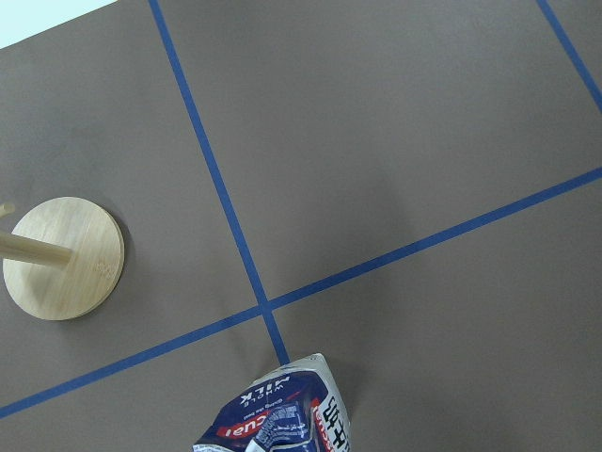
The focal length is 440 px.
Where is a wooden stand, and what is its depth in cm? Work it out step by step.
Location: (63, 253)
Endpoints: (11, 293), (115, 223)
Size in the image = sqrt((115 - 11)^2 + (293 - 223)^2) = 125 px
True size: about 12.7 cm
Depth = focal length * true size / size in the image = 440 * 12.7 / 125 = 44.7 cm
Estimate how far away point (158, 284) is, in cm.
44.8
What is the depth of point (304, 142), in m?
0.465
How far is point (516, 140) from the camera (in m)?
0.449
